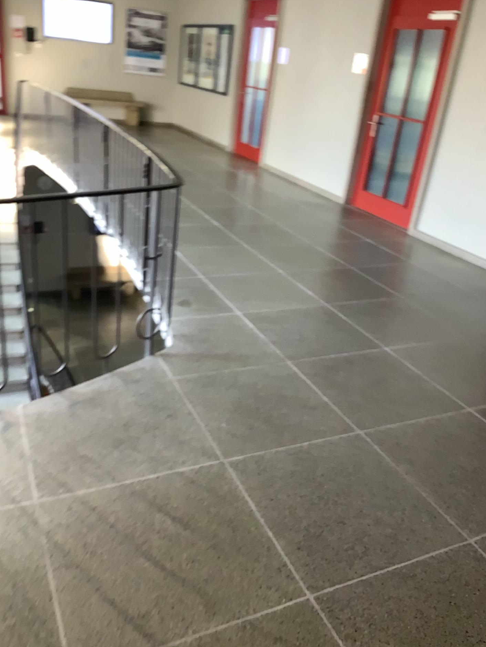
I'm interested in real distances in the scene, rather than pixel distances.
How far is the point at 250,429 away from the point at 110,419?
0.62 meters

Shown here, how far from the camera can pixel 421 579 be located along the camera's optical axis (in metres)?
1.85

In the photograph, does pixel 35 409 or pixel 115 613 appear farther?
pixel 35 409

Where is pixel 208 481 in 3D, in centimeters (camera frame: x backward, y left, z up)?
(-217, 13, -61)

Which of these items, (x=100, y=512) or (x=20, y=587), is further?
(x=100, y=512)

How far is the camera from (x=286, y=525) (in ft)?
6.57

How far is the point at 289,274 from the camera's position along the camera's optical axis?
446 centimetres

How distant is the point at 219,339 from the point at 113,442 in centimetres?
113

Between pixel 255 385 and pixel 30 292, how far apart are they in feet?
3.86

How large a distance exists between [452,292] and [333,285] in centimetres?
98

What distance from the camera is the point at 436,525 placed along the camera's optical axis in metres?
2.09

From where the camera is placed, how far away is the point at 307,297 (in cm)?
406

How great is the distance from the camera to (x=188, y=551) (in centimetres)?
185

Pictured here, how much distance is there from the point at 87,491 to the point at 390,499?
1.16 meters

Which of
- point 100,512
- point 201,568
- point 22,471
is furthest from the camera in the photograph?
point 22,471

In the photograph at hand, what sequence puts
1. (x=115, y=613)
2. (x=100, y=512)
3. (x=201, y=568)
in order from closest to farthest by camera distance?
(x=115, y=613) < (x=201, y=568) < (x=100, y=512)

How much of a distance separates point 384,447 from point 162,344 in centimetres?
135

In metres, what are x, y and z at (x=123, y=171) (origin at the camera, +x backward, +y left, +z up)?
(-4.31, 0.92, 1.18)

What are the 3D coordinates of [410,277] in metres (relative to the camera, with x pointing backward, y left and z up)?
(-4.72, -1.42, 0.39)

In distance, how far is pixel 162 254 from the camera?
303 centimetres

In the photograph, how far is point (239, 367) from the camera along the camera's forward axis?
302 centimetres

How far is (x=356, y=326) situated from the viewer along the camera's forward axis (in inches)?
145
